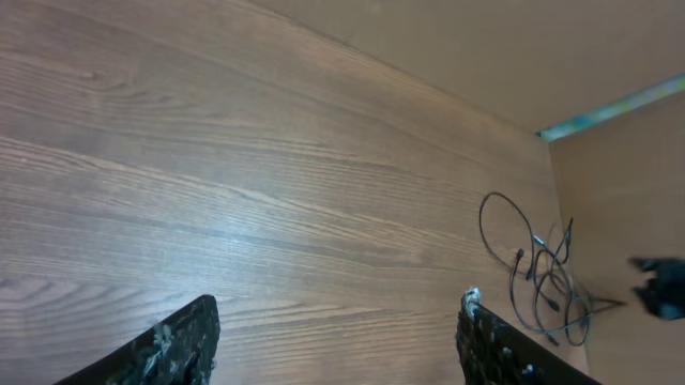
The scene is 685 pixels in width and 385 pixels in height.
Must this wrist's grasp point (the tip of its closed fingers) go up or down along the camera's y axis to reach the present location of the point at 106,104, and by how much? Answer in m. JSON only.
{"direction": "up", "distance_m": 0.158}

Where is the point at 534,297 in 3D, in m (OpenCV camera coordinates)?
(0.462, 0.254, 0.835)

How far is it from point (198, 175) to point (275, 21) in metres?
0.357

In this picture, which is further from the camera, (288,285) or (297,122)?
(297,122)

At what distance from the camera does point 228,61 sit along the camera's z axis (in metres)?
0.599

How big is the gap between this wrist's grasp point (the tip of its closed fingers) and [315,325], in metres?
0.483

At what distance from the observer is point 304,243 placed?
1.882 feet

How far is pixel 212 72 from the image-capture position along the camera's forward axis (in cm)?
57.7

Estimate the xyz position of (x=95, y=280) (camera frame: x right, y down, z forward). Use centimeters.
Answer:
(-30.3, 10.7, 42.1)

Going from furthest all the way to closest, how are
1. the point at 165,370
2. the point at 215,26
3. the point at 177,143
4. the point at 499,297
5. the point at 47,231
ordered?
the point at 499,297 → the point at 215,26 → the point at 177,143 → the point at 47,231 → the point at 165,370

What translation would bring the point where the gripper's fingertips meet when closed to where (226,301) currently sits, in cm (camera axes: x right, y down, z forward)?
(-16.4, 11.9, 39.4)

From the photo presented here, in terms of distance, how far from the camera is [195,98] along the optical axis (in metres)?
0.549

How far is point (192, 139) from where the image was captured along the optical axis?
1.736 feet

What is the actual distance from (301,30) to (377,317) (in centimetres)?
57.3

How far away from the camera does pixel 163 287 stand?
45.5 cm

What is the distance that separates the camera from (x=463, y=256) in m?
0.754

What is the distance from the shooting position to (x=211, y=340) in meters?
0.092

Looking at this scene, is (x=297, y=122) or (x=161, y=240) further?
(x=297, y=122)

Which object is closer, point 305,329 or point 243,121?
point 305,329

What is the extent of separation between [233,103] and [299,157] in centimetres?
14.2

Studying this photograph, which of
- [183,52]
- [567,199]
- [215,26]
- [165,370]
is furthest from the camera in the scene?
[567,199]

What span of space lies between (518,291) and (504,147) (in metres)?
0.388

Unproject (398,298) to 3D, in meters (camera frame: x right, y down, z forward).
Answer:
(0.101, 0.194, 0.636)

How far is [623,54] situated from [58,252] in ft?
3.506

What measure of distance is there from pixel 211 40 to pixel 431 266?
0.586 m

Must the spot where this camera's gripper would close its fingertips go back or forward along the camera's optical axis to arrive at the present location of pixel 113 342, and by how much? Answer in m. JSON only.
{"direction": "forward", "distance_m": 0.317}

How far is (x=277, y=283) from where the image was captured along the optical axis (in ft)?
1.745
